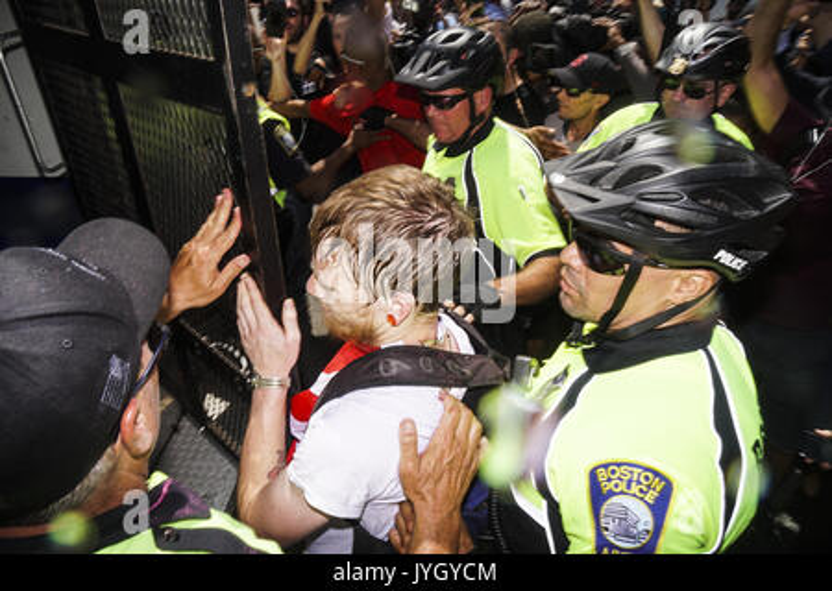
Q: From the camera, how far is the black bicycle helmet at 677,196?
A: 698 millimetres
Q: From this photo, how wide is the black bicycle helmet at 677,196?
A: 173 millimetres
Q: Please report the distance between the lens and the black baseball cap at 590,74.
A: 1635 millimetres
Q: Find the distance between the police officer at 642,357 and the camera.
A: 690 millimetres
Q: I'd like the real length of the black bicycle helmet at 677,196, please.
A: 295 millimetres
